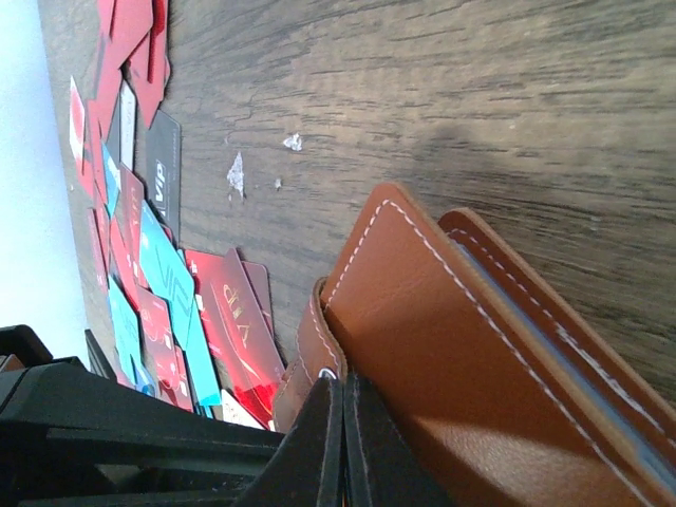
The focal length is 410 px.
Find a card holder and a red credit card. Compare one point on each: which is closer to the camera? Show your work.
Card holder: pixel (510, 400), depth ≈ 6.3 cm
Red credit card: pixel (158, 338), depth ≈ 28.1 cm
Depths: 6.3 < 28.1
Closer: card holder
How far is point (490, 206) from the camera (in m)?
0.081
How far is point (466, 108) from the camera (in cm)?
8.2
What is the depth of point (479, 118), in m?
0.080
